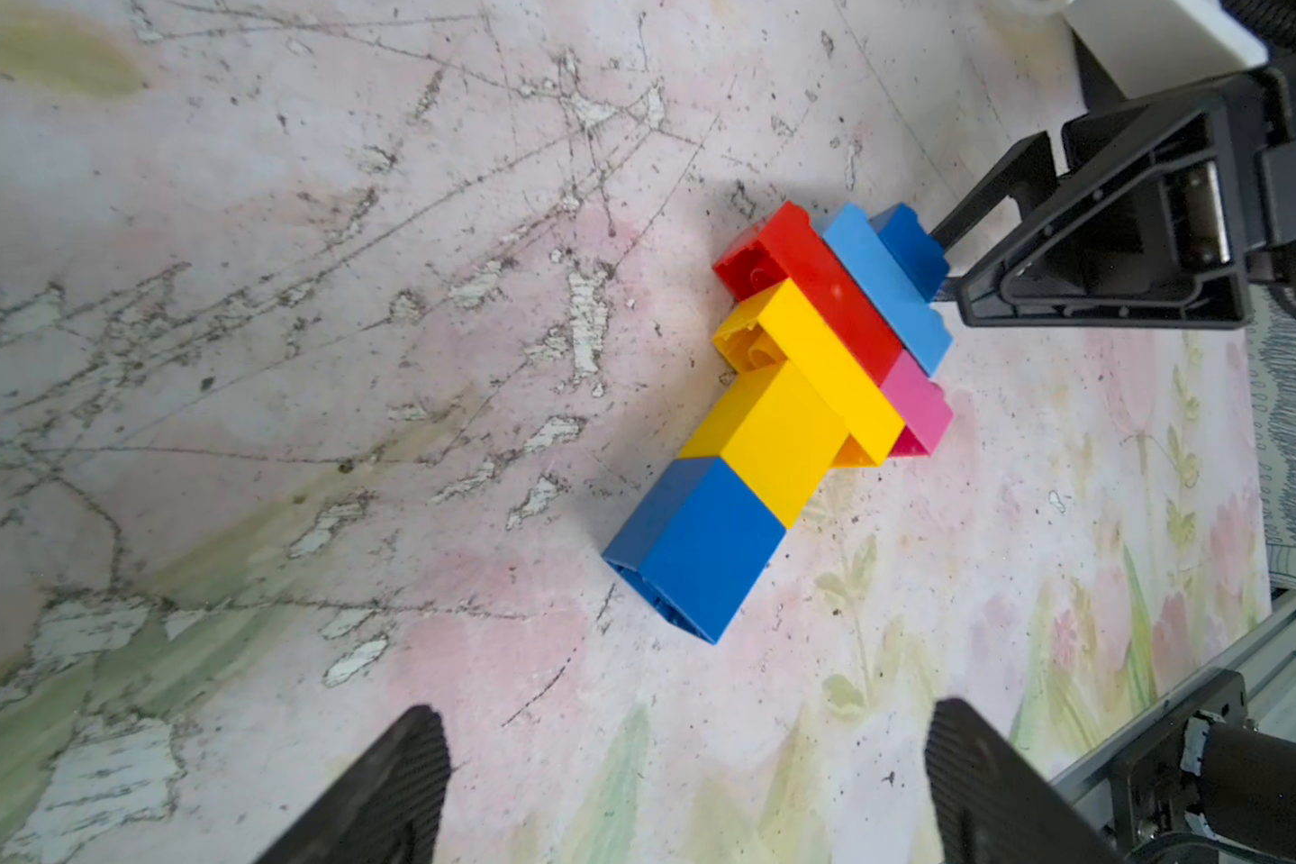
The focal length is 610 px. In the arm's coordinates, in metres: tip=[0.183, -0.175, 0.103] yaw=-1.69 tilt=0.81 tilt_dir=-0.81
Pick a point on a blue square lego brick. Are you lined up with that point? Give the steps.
Blue square lego brick: at (853, 239)
Going straight down, the gripper lands at: (506, 622)
Gap right in the image: about 0.103 m
Gap up in the image: about 0.113 m
Image right, in the arm's axes = (cos(yaw), sin(yaw)) = (cos(-1.69), sin(-1.69)) = (-0.119, -0.993)
Image up, in the arm's axes = (-sin(yaw), cos(yaw)) = (0.993, -0.119)
Move = gap right * image right + gap up * image up = 0.103 * (-0.119, -0.993) + 0.113 * (0.993, -0.119) = (0.100, -0.116) m
Goal = tip + move = (0.183, -0.175) + (0.100, -0.116) = (0.283, -0.291) m
Distance to move = sqrt(0.100^2 + (-0.116)^2) = 0.153 m
Lined up (within 0.02 m)? 0.153 >= 0.02, so no
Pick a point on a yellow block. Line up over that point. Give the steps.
Yellow block: at (774, 430)
Going straight down, the gripper lands at: (506, 622)
Gap right in the image: about 0.070 m
Gap up in the image: about 0.051 m
Image right, in the arm's axes = (cos(yaw), sin(yaw)) = (cos(-1.69), sin(-1.69)) = (-0.119, -0.993)
Image up, in the arm's axes = (-sin(yaw), cos(yaw)) = (0.993, -0.119)
Move = gap right * image right + gap up * image up = 0.070 * (-0.119, -0.993) + 0.051 * (0.993, -0.119) = (0.042, -0.076) m
Goal = tip + move = (0.183, -0.175) + (0.042, -0.076) = (0.225, -0.251) m
Distance to move = sqrt(0.042^2 + (-0.076)^2) = 0.087 m
Lined up before the move (within 0.02 m)? 0.087 >= 0.02, so no
